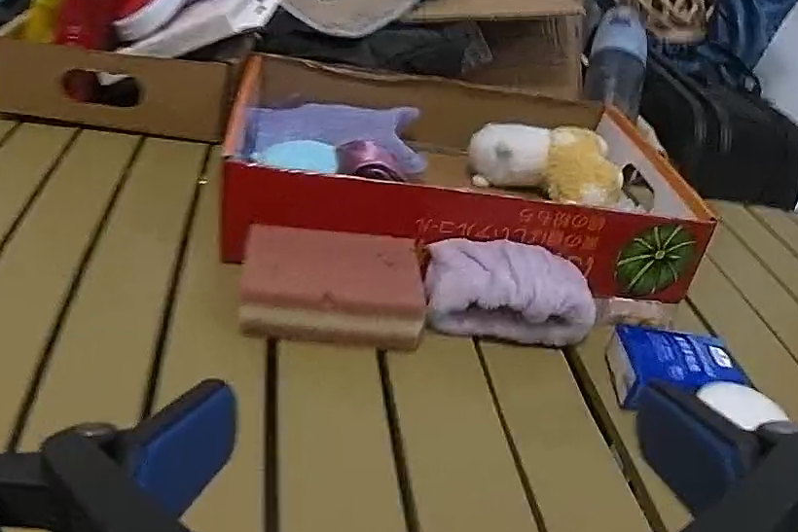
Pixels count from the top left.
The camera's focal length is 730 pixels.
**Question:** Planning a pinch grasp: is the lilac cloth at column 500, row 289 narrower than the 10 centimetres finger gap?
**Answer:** yes

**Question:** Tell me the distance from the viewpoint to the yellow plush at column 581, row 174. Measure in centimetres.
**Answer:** roughly 57.3 centimetres

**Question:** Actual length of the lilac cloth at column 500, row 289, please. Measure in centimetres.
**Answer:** roughly 10.0 centimetres

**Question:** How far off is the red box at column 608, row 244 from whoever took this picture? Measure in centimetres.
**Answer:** roughly 47.1 centimetres

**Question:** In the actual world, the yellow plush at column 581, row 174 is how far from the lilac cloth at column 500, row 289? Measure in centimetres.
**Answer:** roughly 19.7 centimetres

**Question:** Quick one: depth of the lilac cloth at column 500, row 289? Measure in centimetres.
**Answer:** roughly 40.8 centimetres

